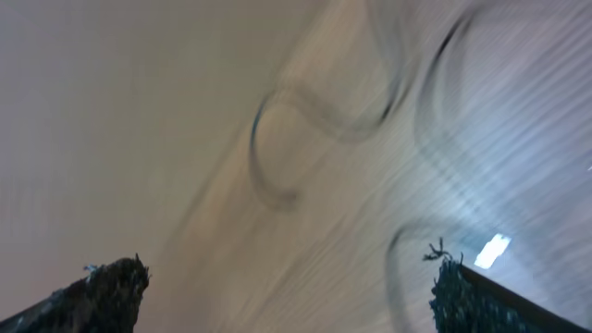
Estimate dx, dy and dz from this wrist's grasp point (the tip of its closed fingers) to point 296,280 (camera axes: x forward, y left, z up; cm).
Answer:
(35.8, -0.5, -14.0)

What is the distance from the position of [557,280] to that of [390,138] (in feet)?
0.651

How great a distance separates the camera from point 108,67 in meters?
0.382

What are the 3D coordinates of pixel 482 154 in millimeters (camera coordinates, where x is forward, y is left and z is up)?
(291, -185, 10)

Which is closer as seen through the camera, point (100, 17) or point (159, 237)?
point (100, 17)

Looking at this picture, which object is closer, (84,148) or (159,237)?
(84,148)

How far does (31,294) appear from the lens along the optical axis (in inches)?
26.85

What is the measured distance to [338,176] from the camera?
0.408 metres

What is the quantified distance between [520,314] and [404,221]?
29.2 centimetres

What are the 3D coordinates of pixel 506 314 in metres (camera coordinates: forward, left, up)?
(0.066, -0.047, -0.033)

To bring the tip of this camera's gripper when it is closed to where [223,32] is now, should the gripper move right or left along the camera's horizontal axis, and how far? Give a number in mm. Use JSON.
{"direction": "left", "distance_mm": 94}

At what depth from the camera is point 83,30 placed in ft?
1.144

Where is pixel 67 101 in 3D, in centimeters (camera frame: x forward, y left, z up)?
(39.5, 29.9, 8.5)

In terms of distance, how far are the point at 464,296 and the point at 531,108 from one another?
264 millimetres

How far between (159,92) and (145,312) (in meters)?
0.698

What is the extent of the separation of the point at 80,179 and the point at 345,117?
44.7 cm

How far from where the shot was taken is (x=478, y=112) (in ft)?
0.965

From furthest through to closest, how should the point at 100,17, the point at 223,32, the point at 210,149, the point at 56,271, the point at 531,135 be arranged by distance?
1. the point at 56,271
2. the point at 210,149
3. the point at 223,32
4. the point at 100,17
5. the point at 531,135

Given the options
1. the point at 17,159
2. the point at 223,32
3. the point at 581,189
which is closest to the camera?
the point at 581,189

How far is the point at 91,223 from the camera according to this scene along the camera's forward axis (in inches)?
23.07

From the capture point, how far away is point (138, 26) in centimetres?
36.0

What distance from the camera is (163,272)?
76.9 centimetres

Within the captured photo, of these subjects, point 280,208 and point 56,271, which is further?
point 56,271

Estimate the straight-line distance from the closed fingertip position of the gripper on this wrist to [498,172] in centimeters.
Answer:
27.1

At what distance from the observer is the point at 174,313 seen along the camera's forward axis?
2.366 ft

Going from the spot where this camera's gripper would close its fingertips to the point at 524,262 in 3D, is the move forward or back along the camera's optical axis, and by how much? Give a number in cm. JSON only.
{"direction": "forward", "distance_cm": 17.1}

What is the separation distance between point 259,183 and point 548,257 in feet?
1.268
